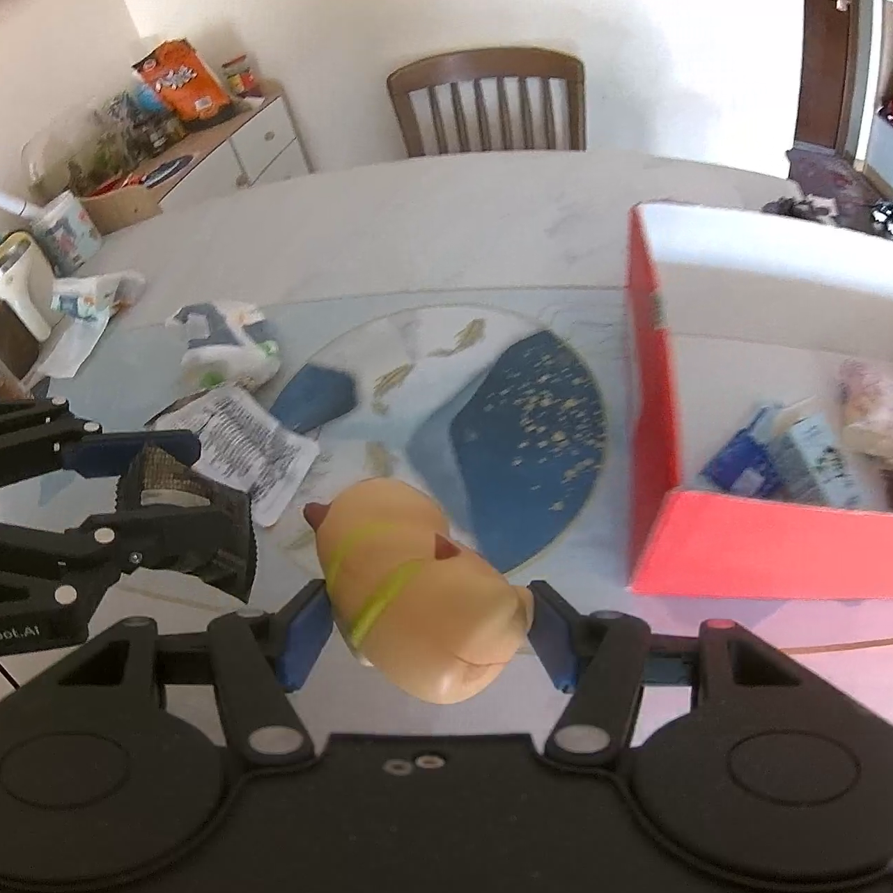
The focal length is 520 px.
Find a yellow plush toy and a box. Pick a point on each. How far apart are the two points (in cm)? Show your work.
Yellow plush toy: at (421, 604), depth ≈ 11.8 cm
Box: at (749, 309), depth ≈ 31.2 cm
Difference across the image ≈ 27.5 cm
Depth difference = 31.2 − 11.8 = 19.4 cm
Total distance = √(difference across the image² + depth difference²) = √(27.5² + 19.4²) = 33.7 cm
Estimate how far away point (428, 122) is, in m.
1.059
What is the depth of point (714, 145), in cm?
96.8
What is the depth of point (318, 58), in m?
0.950
